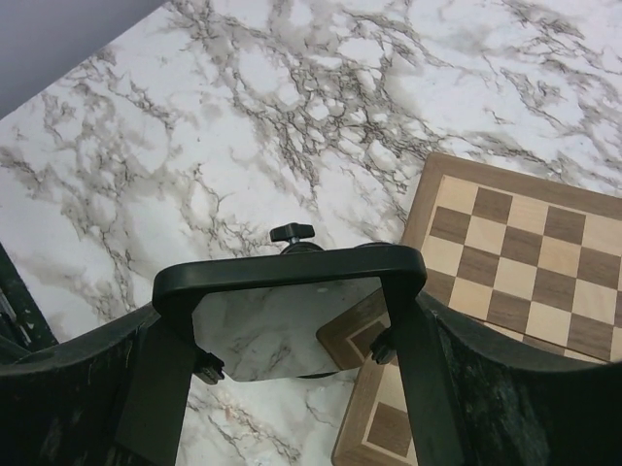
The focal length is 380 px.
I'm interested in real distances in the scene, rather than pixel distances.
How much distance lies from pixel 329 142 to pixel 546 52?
10.41 inches

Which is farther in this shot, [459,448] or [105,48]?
[105,48]

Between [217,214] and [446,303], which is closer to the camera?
[446,303]

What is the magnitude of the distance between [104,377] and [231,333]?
44 millimetres

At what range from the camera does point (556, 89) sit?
404 millimetres

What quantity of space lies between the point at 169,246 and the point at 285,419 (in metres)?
0.204

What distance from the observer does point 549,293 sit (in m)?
0.309

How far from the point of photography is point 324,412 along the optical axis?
0.321 meters

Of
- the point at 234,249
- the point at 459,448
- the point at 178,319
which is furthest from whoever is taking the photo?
the point at 234,249

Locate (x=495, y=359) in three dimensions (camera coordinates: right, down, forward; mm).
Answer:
(33, 23, 69)

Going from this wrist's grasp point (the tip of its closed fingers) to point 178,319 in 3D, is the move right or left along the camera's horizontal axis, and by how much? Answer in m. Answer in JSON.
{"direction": "left", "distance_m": 0.032}

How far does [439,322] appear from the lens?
9.5 cm

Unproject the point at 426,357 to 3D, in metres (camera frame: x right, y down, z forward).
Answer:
(0.030, 0.032, 0.100)

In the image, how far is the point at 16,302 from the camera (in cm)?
39.0

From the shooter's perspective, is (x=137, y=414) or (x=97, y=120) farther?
(x=97, y=120)

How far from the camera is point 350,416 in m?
0.295

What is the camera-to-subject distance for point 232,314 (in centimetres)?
10.5

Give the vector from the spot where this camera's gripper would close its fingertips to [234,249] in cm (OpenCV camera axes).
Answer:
(-7.3, -0.6, 23.3)

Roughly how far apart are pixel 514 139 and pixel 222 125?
31.6 cm

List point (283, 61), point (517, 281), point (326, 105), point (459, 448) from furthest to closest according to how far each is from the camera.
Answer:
point (283, 61), point (326, 105), point (517, 281), point (459, 448)

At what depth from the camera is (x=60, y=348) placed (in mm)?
85

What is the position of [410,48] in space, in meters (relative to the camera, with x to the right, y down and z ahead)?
(0.114, -0.220, 0.445)

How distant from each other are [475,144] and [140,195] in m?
0.362

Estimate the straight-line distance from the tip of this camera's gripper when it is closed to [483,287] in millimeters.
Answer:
225

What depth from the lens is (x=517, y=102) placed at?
404mm

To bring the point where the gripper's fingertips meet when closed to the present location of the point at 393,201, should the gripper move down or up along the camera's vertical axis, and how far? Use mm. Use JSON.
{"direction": "up", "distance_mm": 53}

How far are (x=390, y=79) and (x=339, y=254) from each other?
392 millimetres
